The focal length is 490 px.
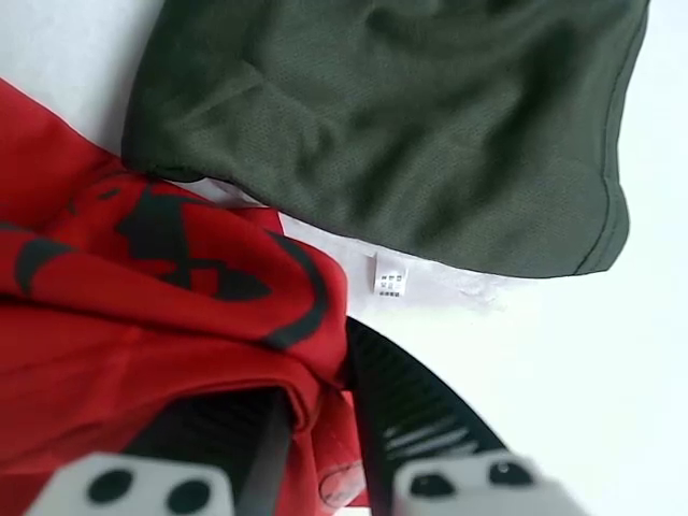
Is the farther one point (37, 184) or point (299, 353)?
point (37, 184)

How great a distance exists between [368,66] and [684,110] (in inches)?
7.47

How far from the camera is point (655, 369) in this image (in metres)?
0.239

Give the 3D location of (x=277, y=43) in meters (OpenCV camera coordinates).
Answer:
(-0.019, -0.067, 0.157)

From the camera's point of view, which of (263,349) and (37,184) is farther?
(37,184)

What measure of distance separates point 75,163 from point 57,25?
59mm

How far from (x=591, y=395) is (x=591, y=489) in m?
0.043

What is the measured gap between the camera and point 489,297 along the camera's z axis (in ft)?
0.709

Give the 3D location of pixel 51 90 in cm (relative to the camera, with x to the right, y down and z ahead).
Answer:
(-10.6, -5.9, 18.1)

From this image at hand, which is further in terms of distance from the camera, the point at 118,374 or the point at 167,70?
the point at 167,70

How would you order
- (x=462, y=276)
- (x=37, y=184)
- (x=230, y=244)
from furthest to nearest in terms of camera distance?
(x=462, y=276) → (x=37, y=184) → (x=230, y=244)

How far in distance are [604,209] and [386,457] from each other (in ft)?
0.472

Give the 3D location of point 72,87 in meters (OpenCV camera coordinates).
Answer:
(-0.099, -0.061, 0.182)

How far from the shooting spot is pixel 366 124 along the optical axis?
17.0 centimetres

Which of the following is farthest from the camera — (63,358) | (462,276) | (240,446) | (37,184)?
(462,276)

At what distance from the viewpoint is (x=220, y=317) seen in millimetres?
109

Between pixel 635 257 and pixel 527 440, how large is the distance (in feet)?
0.342

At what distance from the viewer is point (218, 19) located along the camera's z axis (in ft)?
0.509

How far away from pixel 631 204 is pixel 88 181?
24.1 cm

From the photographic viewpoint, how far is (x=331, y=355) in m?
0.118

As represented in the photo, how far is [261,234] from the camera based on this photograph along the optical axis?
130 mm

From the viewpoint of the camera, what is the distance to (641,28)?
0.189 meters

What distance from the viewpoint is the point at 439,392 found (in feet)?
0.332
